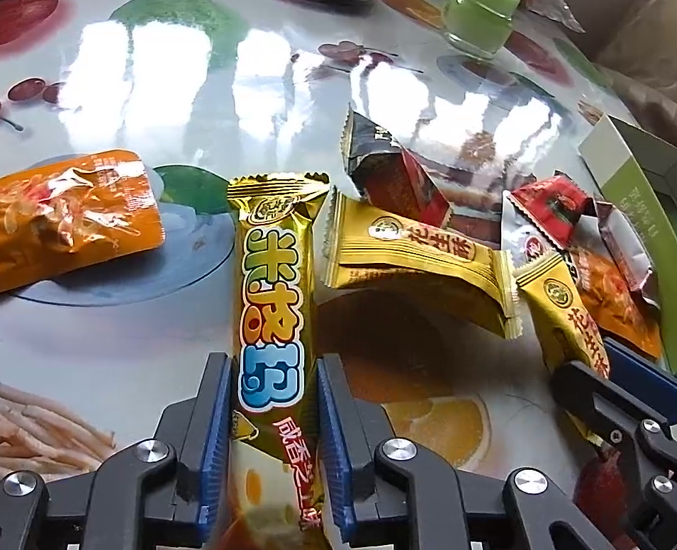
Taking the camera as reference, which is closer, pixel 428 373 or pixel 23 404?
pixel 23 404

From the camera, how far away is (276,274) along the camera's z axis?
0.401ft

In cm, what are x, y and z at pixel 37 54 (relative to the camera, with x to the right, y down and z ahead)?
(-15.6, -11.9, 16.9)

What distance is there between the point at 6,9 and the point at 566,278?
1.159 ft

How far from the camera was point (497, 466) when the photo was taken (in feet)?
0.46

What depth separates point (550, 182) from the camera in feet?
0.69

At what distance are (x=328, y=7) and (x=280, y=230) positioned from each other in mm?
228

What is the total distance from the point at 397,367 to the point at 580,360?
7.7 centimetres

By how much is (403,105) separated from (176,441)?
207 mm

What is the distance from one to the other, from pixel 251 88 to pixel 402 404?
15.9 centimetres

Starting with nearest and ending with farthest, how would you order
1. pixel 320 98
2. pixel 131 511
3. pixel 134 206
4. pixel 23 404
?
pixel 131 511 → pixel 23 404 → pixel 134 206 → pixel 320 98

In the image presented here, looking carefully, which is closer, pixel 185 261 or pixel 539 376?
pixel 185 261

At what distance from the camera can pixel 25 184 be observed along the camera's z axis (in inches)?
4.94

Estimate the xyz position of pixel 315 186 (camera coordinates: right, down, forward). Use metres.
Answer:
(-0.007, -0.029, 0.142)

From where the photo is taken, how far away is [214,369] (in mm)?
107

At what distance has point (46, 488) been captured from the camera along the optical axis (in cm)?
6.1

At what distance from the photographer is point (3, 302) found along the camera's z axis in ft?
0.36

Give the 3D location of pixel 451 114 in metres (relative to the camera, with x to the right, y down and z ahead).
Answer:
(0.069, -0.093, 0.239)

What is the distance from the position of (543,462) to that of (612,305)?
0.09m

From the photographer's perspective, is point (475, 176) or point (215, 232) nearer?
point (215, 232)

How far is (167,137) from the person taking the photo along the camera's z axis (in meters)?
0.17

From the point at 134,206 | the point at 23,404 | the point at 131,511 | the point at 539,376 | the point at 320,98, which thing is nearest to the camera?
the point at 131,511

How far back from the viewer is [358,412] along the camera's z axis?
0.311ft
